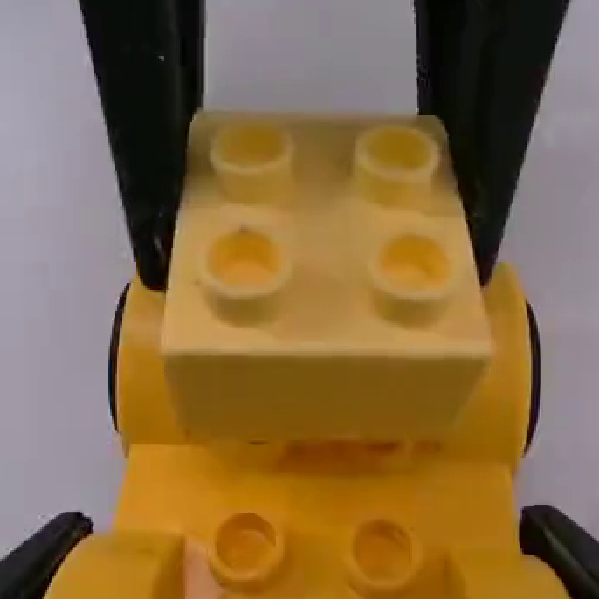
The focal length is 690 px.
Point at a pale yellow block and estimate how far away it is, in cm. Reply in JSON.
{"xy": [329, 388], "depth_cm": 7.0}
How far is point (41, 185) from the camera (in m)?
0.158
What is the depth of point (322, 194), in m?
0.076
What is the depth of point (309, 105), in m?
0.177
